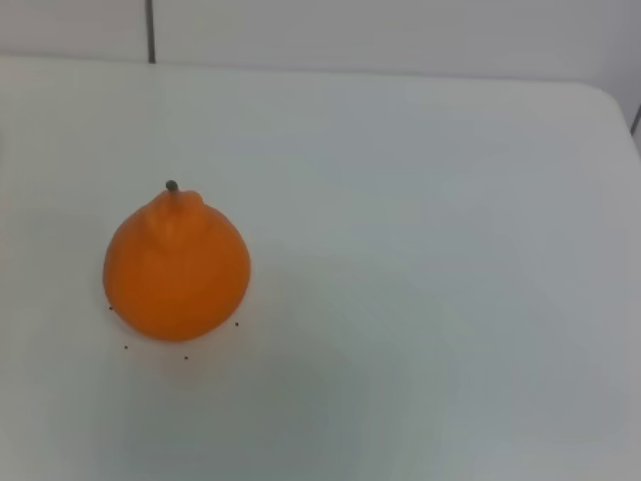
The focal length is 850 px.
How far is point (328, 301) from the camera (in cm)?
51.1
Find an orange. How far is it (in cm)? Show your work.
Pixel: (176, 268)
Opposite edges: (124, 321), (227, 219)
Size in the image = √((227 - 124)² + (321 - 219)²) = 145 px
Real size ≈ 8.1 cm
Depth = focal length × real size / size in the image = 850 × 8.1 / 145 = 47.5 cm
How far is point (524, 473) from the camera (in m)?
0.427
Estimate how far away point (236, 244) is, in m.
0.474
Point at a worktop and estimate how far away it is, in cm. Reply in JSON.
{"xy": [423, 426], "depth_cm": 44.8}
